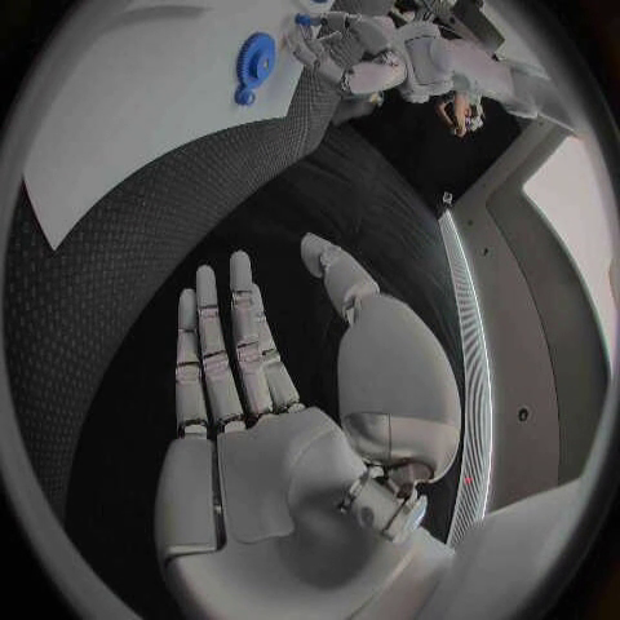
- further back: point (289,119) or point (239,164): point (289,119)
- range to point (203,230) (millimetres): 266
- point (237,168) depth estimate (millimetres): 251
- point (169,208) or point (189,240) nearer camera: point (169,208)
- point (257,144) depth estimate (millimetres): 257
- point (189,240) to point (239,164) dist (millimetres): 136
